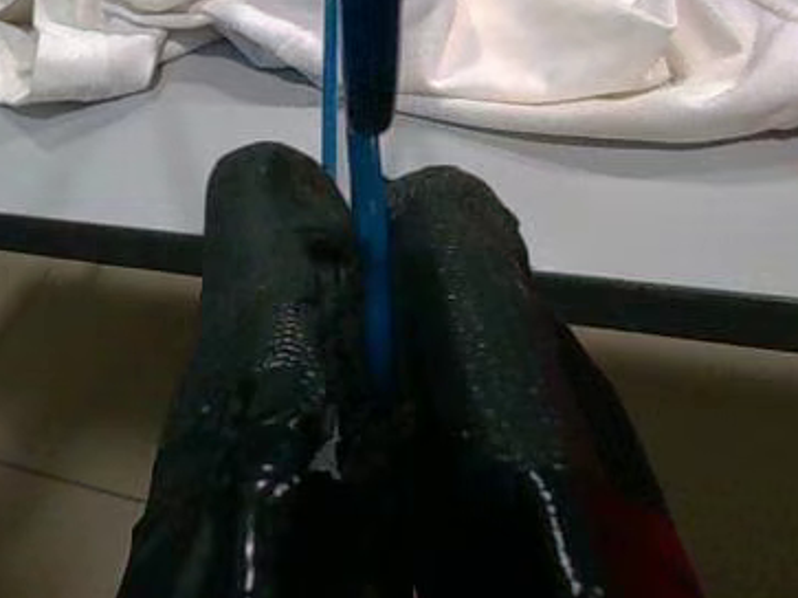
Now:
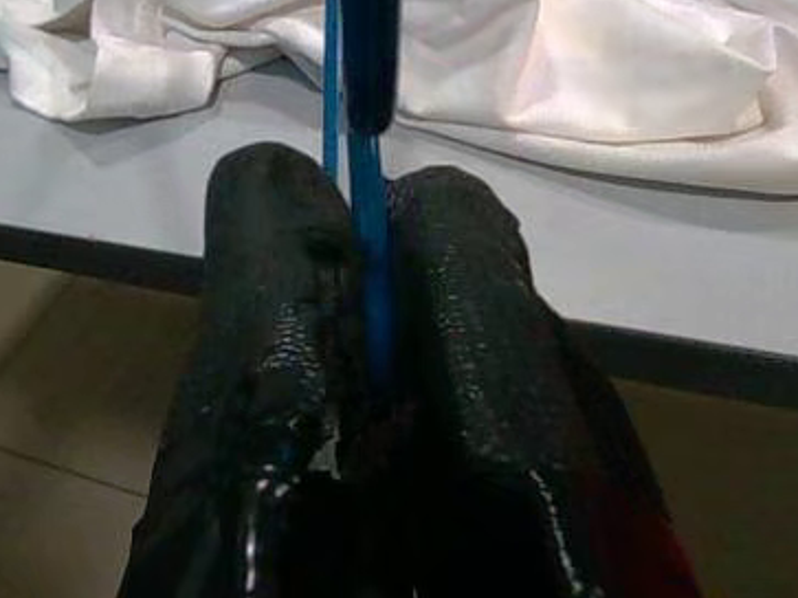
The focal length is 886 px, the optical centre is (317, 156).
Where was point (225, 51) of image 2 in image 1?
[165, 34]
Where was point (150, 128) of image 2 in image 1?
[94, 111]
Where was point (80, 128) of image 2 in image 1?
[26, 112]
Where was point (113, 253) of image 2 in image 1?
[60, 230]
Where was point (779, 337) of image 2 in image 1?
[680, 271]
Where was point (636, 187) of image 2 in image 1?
[553, 143]
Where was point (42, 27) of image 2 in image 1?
out of view
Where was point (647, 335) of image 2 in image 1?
[561, 276]
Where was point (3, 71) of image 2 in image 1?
out of view
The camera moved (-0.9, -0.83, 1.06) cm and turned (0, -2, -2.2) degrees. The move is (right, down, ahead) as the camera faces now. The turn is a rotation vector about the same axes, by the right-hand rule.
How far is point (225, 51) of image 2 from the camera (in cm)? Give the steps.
In image 1: (165, 34)
Lens distortion: small
Without the rotation = (165, 34) rotated by (0, 2, 2.2) degrees = (201, 30)
Disparity in x = 201 - 225 = -24 px
Pixels from centre = 201 - 317 = -116 px
Depth = (focal length × move right - pixels from centre × move ahead) / disparity = (886 × (-0.9) - (-116) × 1.06) / (-24) = (-797.4 - (-122.96)) / (-24) = -674.44 / (-24) = 28.1 cm
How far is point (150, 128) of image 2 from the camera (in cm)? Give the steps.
In image 1: (94, 111)
Lens distortion: small
Without the rotation = (94, 111) rotated by (0, 2, 2.2) degrees = (128, 103)
Disparity in y = 103 - 128 = -25 px
Pixels from centre = 103 - 156 = -53 px
Depth = (focal length × move down - pixels from centre × move ahead) / disparity = (886 × (-0.83) - (-53) × 1.06) / (-25) = (-735.38 - (-56.18)) / (-25) = -679.2 / (-25) = 27.2 cm
